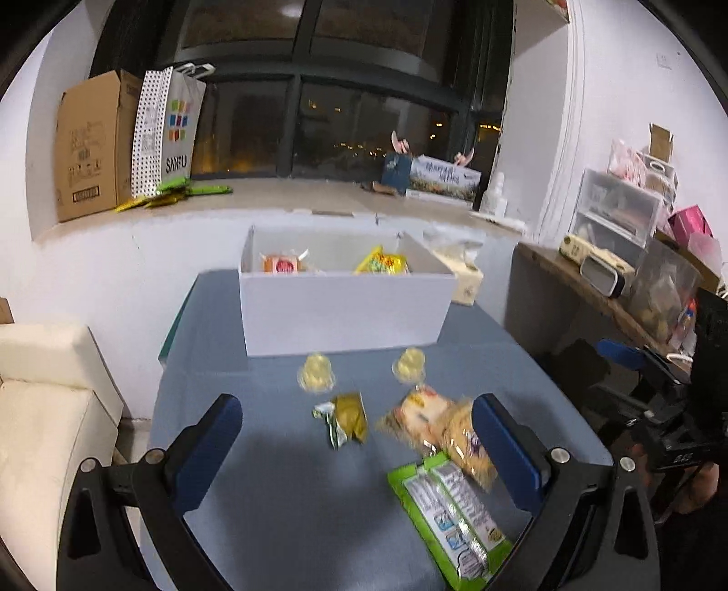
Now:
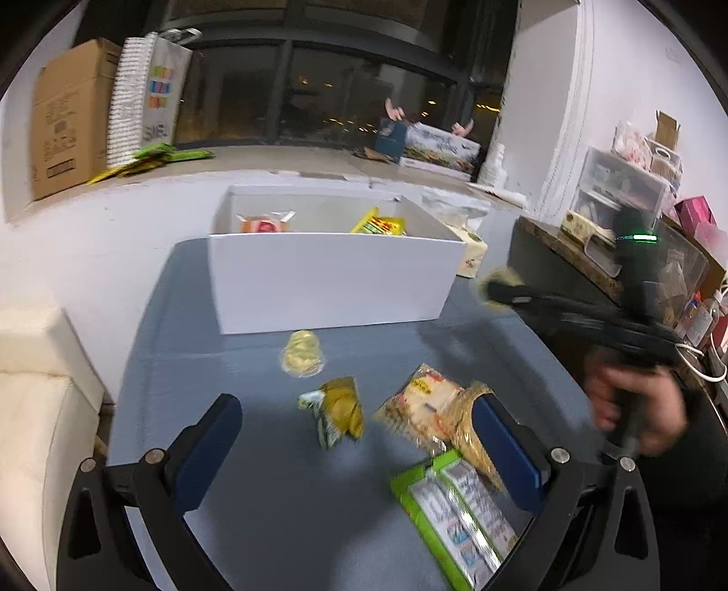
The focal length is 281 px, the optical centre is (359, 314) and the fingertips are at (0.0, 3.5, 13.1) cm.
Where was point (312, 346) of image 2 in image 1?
[325, 367]
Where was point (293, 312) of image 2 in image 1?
[308, 339]
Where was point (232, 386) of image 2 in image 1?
[257, 399]
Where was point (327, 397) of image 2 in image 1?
[336, 407]
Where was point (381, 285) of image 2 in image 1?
[383, 316]
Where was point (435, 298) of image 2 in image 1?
[430, 325]
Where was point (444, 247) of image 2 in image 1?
[438, 282]
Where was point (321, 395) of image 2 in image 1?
[332, 406]
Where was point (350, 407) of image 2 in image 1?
[355, 415]
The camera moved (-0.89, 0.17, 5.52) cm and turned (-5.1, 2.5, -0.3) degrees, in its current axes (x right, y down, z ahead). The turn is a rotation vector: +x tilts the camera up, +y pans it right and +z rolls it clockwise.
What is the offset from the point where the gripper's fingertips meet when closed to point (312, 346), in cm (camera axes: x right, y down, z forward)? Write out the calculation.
Same point in image 1: (325, 367)
Lens distortion: small
Corrected for the turn = (325, 367) rotated by (5.1, -2.5, 0.3) degrees = (313, 341)
Disparity in y = 341 - 346 = -5 px, too small to triangulate
Depth by eye ≈ 26.9 cm
Right of the camera = (x - centre x) * depth / focal length = (312 - 359) * 26.9 / 281 = -4.5 cm
Down from the camera = (y - centre y) * depth / focal length = (346 - 314) * 26.9 / 281 = 3.1 cm
From the fingertips = (right, down, depth) - fingertips = (-4.5, 3.1, 26.9) - (0.0, 3.5, 13.1) = (-4.5, -0.4, 13.8) cm
Is that point where the fingertips would close? no
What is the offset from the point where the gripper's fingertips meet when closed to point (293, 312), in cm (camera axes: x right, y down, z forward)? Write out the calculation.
Same point in image 1: (308, 339)
Lens distortion: small
Corrected for the turn = (308, 339) rotated by (5.1, -2.5, 0.3) degrees = (295, 314)
Disparity in x = 295 - 293 = 2 px, too small to triangulate
Depth by eye ≈ 29.6 cm
Right of the camera = (x - centre x) * depth / focal length = (293 - 359) * 29.6 / 281 = -7.0 cm
Down from the camera = (y - centre y) * depth / focal length = (312 - 314) * 29.6 / 281 = -0.2 cm
From the fingertips = (right, down, depth) - fingertips = (-7.0, -0.2, 29.6) - (0.0, 3.5, 13.1) = (-7.0, -3.7, 16.5) cm
Is that point where the fingertips would close? no
